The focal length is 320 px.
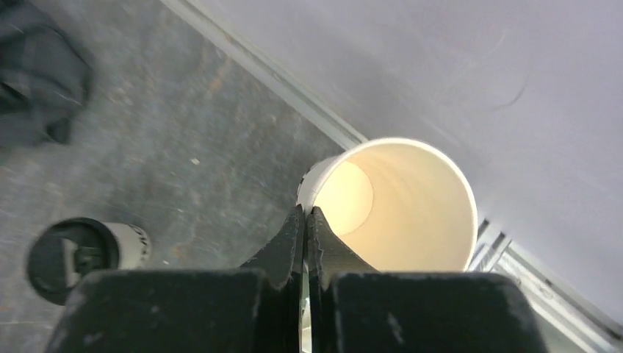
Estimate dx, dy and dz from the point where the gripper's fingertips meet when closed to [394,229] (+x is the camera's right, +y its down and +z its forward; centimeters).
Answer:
(5.8, 1.8, 6.4)

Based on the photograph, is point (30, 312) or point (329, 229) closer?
point (329, 229)

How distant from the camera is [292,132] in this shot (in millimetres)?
456

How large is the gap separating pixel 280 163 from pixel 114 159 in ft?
0.764

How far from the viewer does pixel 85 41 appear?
1.500ft

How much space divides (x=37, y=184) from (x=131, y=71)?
0.667 ft

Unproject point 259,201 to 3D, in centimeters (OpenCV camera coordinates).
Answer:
(-7.0, 3.3, 44.5)

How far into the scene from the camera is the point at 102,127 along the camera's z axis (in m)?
0.446

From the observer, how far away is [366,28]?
264 mm

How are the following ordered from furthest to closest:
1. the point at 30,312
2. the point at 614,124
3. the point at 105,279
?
the point at 30,312
the point at 614,124
the point at 105,279

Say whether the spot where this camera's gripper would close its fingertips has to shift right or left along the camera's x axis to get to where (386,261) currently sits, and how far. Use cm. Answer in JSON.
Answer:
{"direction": "right", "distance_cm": 5.1}

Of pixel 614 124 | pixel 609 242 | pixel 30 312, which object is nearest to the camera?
pixel 614 124

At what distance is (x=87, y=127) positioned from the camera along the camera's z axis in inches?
17.54

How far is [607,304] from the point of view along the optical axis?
0.414 metres

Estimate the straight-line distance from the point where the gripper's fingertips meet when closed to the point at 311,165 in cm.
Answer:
30.5

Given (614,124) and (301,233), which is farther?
(614,124)

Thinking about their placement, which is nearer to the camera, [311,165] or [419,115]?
[419,115]

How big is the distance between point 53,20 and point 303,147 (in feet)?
1.331

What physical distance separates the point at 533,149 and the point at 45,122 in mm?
560

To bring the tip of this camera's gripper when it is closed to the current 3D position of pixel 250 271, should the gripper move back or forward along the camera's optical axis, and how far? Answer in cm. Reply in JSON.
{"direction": "back", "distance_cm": 11.5}

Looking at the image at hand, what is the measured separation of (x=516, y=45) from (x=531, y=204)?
20.8 centimetres

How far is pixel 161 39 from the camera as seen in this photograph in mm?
462

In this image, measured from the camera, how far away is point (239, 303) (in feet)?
0.105

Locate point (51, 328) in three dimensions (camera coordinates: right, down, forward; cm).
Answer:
(-34.4, 20.1, 42.0)

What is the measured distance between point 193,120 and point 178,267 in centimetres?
20.5

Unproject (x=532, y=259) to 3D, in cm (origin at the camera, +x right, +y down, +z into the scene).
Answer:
(31.7, 11.7, 44.9)

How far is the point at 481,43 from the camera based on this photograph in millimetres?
200
